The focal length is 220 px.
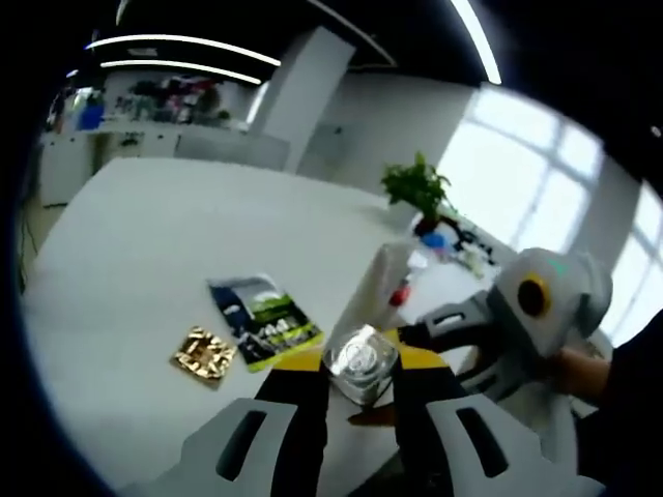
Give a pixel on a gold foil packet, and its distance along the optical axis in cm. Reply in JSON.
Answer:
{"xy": [204, 354], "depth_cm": 18.3}

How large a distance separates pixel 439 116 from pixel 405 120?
0.454 m

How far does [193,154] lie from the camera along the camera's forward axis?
0.847 meters

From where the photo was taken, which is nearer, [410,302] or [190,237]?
[190,237]

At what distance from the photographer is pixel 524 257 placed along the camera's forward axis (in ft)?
0.357

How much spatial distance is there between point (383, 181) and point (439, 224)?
1.129 ft

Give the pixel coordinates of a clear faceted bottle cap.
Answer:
(361,361)

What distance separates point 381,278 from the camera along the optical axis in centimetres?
15.6

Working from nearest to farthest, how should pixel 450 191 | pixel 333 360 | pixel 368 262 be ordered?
1. pixel 333 360
2. pixel 368 262
3. pixel 450 191

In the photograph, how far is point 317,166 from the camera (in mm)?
3164

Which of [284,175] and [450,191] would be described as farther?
[450,191]

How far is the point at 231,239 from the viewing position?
389 mm

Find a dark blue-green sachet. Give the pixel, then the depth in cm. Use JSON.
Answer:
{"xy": [260, 319], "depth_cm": 26.6}

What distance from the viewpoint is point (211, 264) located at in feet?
1.005

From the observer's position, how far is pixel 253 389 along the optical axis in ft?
0.591

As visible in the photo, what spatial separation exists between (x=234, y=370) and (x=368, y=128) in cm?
311.3

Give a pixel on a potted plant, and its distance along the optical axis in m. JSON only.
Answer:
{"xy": [416, 194], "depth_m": 0.951}

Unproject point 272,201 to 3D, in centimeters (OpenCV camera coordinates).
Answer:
(-25.5, -17.1, 65.7)

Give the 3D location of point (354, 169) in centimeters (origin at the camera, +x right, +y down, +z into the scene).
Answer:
(2.7, -116.6, 285.0)

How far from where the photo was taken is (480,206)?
80.57 inches

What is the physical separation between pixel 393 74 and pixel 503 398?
3.564 metres

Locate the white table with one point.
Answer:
(135,237)
